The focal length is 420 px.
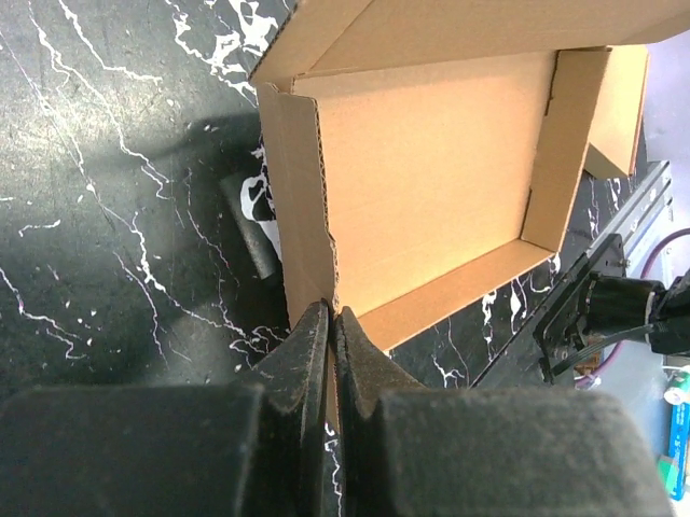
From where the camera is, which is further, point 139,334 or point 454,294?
point 454,294

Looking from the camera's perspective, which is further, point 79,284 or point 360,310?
point 360,310

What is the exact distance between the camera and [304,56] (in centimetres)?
12.5

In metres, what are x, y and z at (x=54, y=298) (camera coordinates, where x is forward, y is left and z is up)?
(0.154, 0.104, -0.014)

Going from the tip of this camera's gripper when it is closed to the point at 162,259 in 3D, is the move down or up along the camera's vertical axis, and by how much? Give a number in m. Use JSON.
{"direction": "up", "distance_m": 0.020}

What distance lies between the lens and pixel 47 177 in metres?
0.150

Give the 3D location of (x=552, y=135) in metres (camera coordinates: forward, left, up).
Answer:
(0.262, -0.135, 0.079)

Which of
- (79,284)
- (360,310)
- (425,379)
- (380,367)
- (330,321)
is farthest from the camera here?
(425,379)

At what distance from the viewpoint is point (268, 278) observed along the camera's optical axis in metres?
0.210

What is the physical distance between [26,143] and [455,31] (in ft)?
0.504

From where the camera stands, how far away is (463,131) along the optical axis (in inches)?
8.73

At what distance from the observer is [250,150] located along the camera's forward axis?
199 millimetres

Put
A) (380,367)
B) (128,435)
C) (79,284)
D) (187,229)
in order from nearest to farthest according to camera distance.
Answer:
(128,435) < (380,367) < (79,284) < (187,229)

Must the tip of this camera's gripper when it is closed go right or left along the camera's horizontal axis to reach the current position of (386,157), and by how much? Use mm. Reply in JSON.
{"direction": "right", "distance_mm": 25}

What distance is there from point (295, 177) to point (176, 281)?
0.081 metres

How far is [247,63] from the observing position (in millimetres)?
194

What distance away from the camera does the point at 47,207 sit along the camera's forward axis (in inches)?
5.94

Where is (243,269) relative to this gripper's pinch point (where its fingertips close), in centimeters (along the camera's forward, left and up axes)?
(5.2, 4.3, 1.5)

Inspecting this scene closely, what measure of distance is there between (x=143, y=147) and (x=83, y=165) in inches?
0.93

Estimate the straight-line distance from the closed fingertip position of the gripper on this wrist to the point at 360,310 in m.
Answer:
0.075

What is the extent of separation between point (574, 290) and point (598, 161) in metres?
0.127

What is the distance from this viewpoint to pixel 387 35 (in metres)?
0.128

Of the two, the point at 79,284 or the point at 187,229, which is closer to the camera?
the point at 79,284

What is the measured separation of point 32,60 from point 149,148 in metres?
0.046

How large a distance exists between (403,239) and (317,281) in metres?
0.090

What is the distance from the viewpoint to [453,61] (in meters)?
0.200

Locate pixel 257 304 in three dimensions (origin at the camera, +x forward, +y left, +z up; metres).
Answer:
(0.207, 0.039, -0.021)
